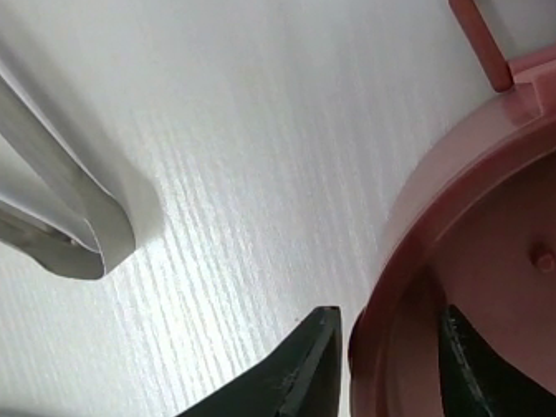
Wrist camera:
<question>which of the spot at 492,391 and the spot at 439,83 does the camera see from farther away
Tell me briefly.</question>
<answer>The spot at 439,83 is deeper.</answer>
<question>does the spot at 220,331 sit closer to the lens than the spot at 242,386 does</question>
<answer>nope</answer>
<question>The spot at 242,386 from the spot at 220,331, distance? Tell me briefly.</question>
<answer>Close to 12.9 cm.</answer>
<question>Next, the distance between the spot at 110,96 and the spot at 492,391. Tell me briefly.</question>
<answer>Around 16.0 cm, point to point.</answer>
